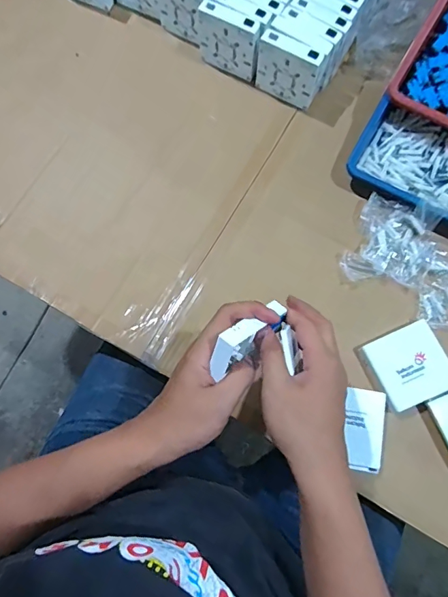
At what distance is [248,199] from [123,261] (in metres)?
0.191

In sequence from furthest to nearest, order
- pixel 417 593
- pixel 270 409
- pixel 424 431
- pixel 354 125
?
pixel 417 593
pixel 354 125
pixel 424 431
pixel 270 409

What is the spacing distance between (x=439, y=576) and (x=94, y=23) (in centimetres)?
140.2

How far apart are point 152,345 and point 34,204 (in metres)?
0.263

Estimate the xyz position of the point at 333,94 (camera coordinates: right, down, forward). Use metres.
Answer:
(0.158, -0.292, 0.621)

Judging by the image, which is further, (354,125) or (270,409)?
(354,125)

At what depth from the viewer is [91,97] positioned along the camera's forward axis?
0.635m

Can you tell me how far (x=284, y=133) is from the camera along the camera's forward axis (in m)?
0.610

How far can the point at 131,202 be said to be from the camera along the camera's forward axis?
60.1cm

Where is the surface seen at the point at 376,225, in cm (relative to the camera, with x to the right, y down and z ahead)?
(19.8, -9.4, 56.0)

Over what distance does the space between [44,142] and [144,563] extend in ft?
1.859

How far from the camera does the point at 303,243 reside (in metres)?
0.615

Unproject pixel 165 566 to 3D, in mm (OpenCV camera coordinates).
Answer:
(-35, 160, 253)

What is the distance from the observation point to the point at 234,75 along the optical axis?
64.3 centimetres

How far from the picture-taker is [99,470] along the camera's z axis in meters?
0.357

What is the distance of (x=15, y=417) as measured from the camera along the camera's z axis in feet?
4.023

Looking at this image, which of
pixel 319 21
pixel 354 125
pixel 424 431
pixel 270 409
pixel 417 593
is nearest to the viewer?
pixel 270 409

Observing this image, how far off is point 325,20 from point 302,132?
13.4cm

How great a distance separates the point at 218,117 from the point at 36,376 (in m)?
0.969

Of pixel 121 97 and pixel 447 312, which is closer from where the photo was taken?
pixel 447 312

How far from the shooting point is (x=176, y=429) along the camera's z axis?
0.356 m

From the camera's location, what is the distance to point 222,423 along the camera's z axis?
35.9cm

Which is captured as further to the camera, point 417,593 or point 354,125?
point 417,593
